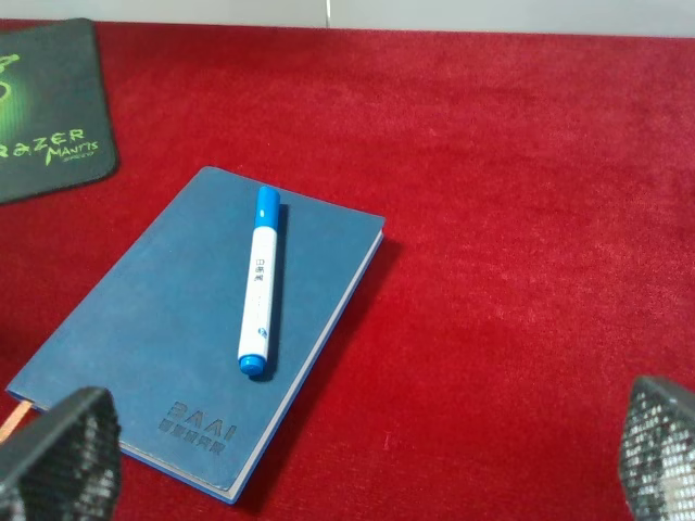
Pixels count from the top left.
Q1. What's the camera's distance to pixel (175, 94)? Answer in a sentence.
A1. The z-distance from the camera to pixel (175, 94) is 58.8 centimetres.

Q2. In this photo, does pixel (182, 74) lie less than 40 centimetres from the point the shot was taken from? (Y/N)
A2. N.

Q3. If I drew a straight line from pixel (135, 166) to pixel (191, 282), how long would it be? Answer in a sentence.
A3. The actual distance between pixel (135, 166) and pixel (191, 282) is close to 15.0 centimetres.

